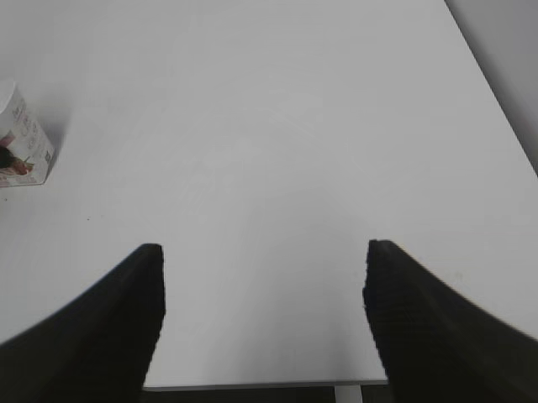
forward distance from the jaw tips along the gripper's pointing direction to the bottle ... 28.3 cm
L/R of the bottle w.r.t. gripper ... left
